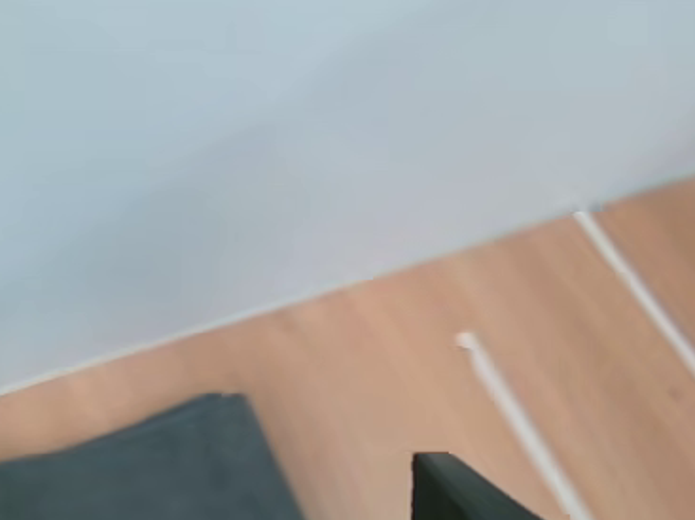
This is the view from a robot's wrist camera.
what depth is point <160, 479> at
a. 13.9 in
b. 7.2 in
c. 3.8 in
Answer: a. 13.9 in
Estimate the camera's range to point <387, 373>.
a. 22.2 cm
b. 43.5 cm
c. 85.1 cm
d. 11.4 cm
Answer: b. 43.5 cm
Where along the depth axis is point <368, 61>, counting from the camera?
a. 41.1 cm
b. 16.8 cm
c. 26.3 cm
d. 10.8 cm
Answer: c. 26.3 cm
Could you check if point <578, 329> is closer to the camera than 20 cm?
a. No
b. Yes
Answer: a. No
